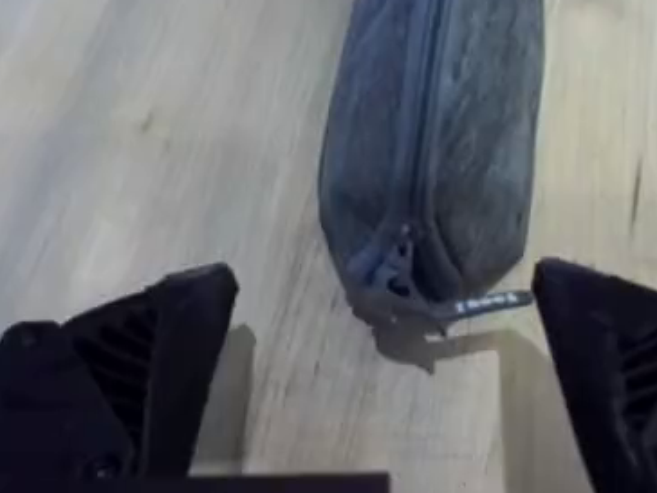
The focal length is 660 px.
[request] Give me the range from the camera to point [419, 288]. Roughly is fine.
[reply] Estimated at 0.22 m.
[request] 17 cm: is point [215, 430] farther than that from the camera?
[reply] Yep
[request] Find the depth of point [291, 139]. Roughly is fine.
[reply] It's roughly 0.28 m from the lens.
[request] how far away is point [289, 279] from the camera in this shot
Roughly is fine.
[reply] It's 0.26 m away.
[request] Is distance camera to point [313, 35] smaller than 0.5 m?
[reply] Yep
